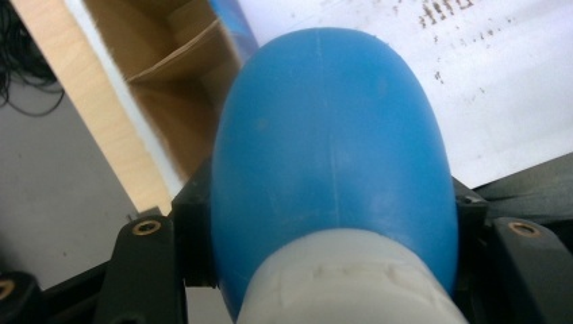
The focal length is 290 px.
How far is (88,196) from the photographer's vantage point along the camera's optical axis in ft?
4.082

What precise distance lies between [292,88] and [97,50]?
470 mm

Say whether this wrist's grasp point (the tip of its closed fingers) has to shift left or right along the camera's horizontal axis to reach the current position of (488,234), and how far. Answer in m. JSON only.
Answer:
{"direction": "right", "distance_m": 0.040}

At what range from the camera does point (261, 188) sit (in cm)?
6.8

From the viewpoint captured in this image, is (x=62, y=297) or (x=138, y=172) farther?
(x=138, y=172)

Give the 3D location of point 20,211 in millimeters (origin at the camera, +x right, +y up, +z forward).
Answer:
(-1191, -219, 1304)

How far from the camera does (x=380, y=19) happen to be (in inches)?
14.32

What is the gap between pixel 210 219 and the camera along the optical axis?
77 millimetres

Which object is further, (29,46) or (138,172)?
(29,46)

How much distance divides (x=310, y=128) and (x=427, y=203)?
0.105 ft

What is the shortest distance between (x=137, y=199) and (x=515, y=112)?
0.568 m

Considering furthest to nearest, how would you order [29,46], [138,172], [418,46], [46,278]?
[46,278] → [29,46] → [138,172] → [418,46]

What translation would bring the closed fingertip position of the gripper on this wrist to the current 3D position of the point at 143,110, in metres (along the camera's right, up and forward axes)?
(-0.135, 0.054, 0.144)

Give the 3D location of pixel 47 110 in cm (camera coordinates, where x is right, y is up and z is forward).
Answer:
(-96.4, 21.2, 117.3)

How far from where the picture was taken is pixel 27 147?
1.224 m

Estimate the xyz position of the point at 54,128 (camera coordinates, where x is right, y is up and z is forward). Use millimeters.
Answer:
(-950, 137, 1189)

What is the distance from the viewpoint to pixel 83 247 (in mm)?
1311

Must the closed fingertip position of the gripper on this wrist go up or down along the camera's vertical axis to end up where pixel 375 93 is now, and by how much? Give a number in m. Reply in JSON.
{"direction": "up", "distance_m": 0.024}

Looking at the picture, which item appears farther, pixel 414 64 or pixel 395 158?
pixel 414 64

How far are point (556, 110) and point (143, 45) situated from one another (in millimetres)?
495

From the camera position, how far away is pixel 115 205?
1.239 m

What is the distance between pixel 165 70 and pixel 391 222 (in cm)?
26.4

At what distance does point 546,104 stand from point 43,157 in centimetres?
160.1

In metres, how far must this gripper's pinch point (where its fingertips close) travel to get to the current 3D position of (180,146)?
0.210

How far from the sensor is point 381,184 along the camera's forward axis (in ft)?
0.213

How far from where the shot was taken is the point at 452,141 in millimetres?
390

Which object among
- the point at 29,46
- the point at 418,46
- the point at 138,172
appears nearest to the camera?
the point at 418,46
